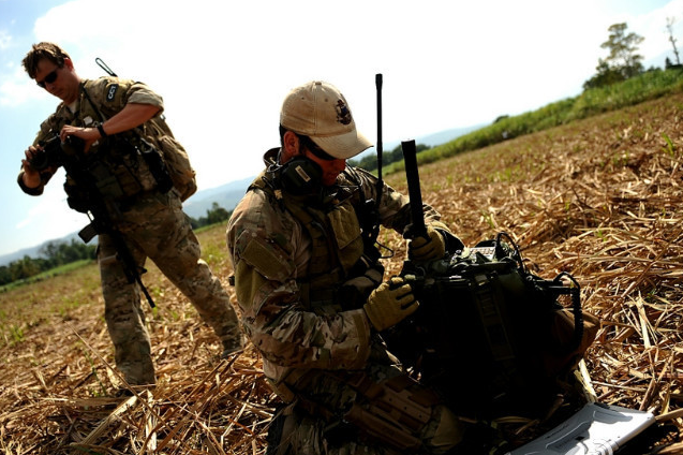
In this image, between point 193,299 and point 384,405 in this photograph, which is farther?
point 193,299

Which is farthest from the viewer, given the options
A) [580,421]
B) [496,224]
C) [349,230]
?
[496,224]

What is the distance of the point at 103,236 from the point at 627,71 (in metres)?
63.8

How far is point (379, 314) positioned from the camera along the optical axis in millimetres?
2160

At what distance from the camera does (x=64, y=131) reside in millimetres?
3256

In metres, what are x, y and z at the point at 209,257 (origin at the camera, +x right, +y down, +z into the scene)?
(-3.03, 0.68, 10.04)

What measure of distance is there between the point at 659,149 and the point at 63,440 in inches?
269

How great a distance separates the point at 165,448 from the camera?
282 centimetres

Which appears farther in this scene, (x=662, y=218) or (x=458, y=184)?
(x=458, y=184)

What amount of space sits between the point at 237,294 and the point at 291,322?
1.12 ft

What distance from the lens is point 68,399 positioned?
3511mm

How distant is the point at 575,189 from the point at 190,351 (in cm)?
466

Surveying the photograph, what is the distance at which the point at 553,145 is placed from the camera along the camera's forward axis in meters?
10.7

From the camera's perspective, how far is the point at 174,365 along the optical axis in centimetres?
392

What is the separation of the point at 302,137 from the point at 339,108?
0.25 meters

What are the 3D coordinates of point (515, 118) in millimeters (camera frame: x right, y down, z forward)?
(10853, -6794, 27611)

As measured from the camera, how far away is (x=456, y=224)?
578 centimetres

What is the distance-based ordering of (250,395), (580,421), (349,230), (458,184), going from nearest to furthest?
1. (580,421)
2. (349,230)
3. (250,395)
4. (458,184)

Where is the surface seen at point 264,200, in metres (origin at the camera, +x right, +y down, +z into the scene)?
(-0.42, -0.15, 2.36)

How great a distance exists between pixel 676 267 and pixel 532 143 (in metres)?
11.2

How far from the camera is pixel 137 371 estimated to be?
3601mm

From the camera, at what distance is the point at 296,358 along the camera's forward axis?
7.21 feet
